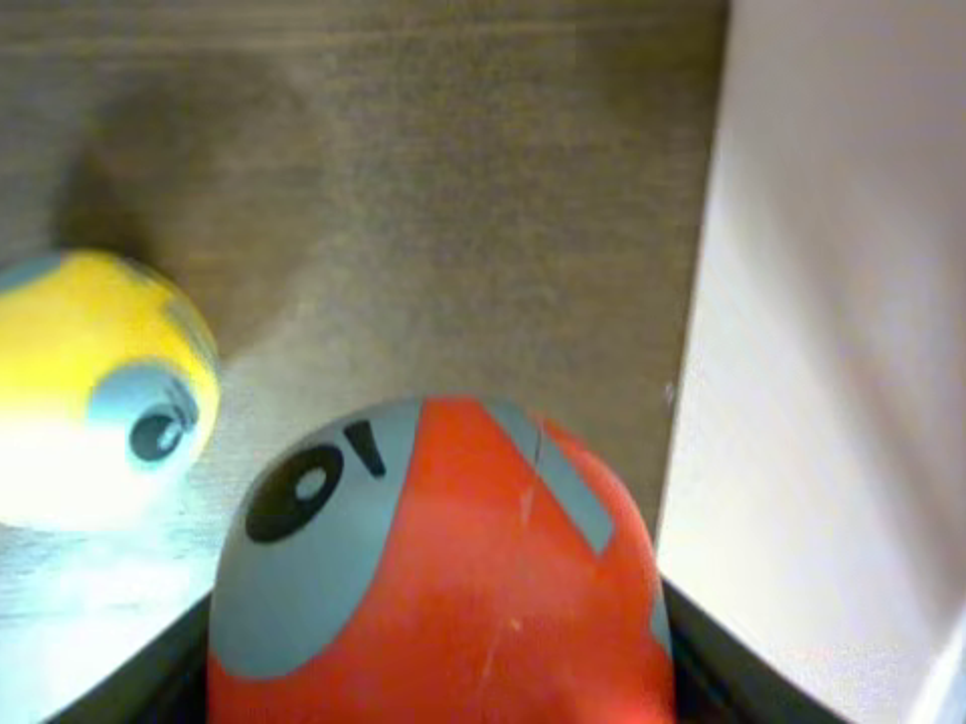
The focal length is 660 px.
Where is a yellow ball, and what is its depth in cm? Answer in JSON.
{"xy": [65, 403], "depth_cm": 12.1}
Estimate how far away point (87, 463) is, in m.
0.125
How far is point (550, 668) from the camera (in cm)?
6.4
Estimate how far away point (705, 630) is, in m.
0.070
